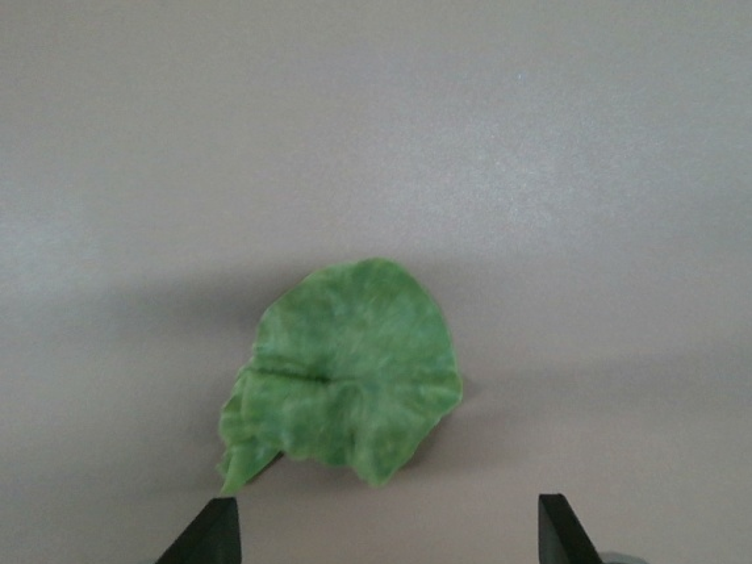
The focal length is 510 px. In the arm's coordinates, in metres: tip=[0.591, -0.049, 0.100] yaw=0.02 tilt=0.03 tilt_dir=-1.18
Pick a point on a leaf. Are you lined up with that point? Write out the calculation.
Leaf: pixel (349, 377)
Going straight down, the gripper lands at: (398, 406)
Error right in the picture ≈ -0.025 m
Error up in the picture ≈ 0.014 m
Picture right, in the arm's axes = (cos(yaw), sin(yaw)) = (cos(0.02), sin(0.02)) = (1.000, 0.020)
Picture up, in the arm's axes = (-sin(yaw), cos(yaw)) = (-0.020, 1.000)
Move = error right × picture right + error up × picture up = -0.025 × (1.000, 0.020) + 0.014 × (-0.020, 1.000) = (-0.025, 0.013) m
Goal = tip + move = (0.591, -0.049) + (-0.025, 0.013) = (0.566, -0.036) m
Distance to move = √((-0.025)² + 0.013²) = 0.028 m
Lined up (within 0.02 m)? 0.028 ≥ 0.02, so no
